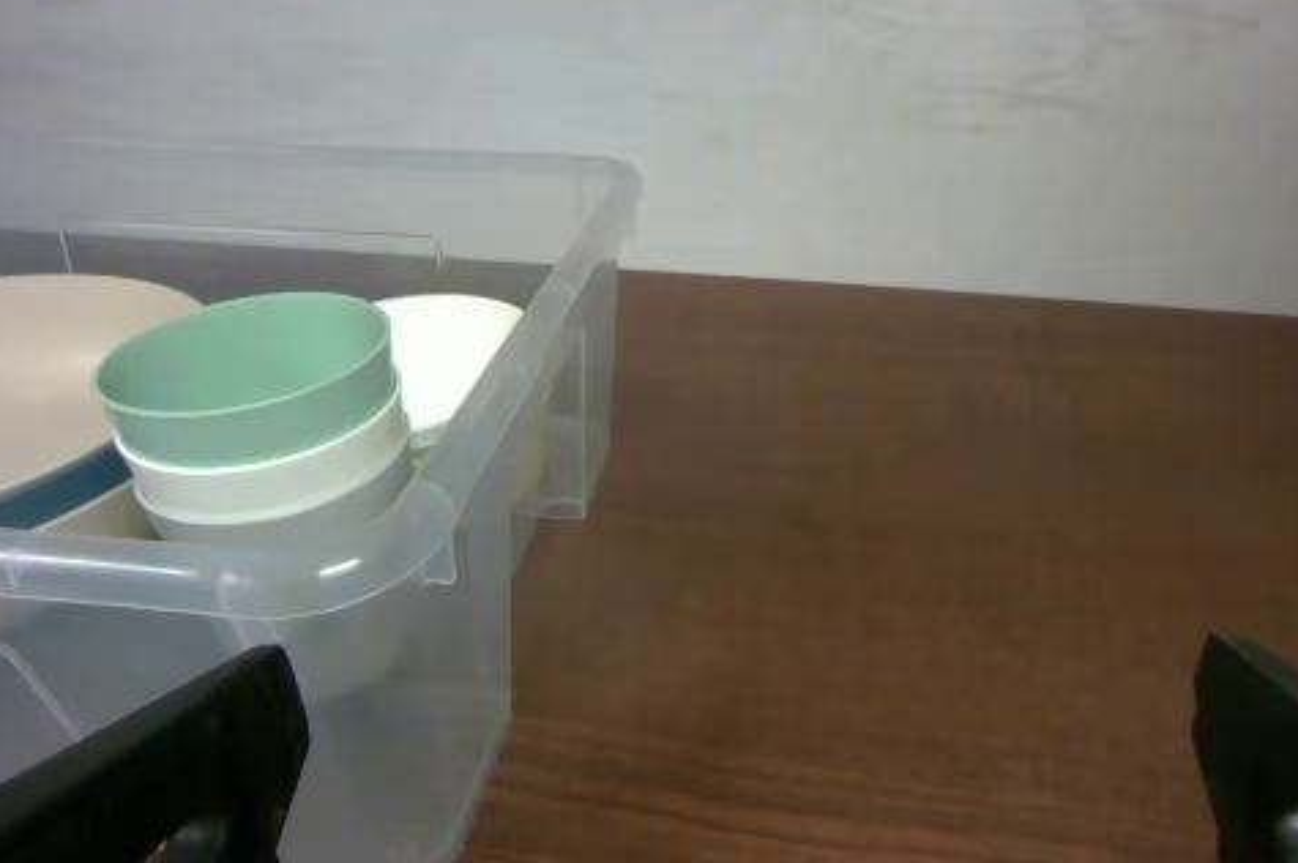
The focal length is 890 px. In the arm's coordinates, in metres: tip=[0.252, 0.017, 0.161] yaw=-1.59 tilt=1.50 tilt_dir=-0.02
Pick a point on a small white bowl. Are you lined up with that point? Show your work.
Small white bowl: at (282, 484)
Going straight down, the gripper lands: below the image
Gap right in the image: about -0.118 m
Gap up in the image: about 0.124 m
Image right, in the arm's axes = (cos(yaw), sin(yaw)) = (cos(-1.59), sin(-1.59)) = (-0.019, -1.000)
Image up, in the arm's axes = (-sin(yaw), cos(yaw)) = (1.000, -0.019)
Move = gap right * image right + gap up * image up = -0.118 * (-0.019, -1.000) + 0.124 * (1.000, -0.019) = (0.126, 0.116) m
Target = tip + move = (0.252, 0.017) + (0.126, 0.116) = (0.378, 0.133) m
Length of the move = sqrt(0.126^2 + 0.116^2) = 0.171 m
Lined up (within 0.02 m)? 0.171 >= 0.02, so no
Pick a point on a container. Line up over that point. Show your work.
Container: at (217, 222)
Going straight down, the gripper lands: below the image
Gap right in the image: about -0.245 m
Gap up in the image: about 0.333 m
Image right, in the arm's axes = (cos(yaw), sin(yaw)) = (cos(-1.59), sin(-1.59)) = (-0.019, -1.000)
Image up, in the arm's axes = (-sin(yaw), cos(yaw)) = (1.000, -0.019)
Move = gap right * image right + gap up * image up = -0.245 * (-0.019, -1.000) + 0.333 * (1.000, -0.019) = (0.338, 0.239) m
Target = tip + move = (0.252, 0.017) + (0.338, 0.239) = (0.590, 0.256) m
Length of the move = sqrt(0.338^2 + 0.239^2) = 0.414 m
Lined up already (within 0.02 m)? 0.414 >= 0.02, so no
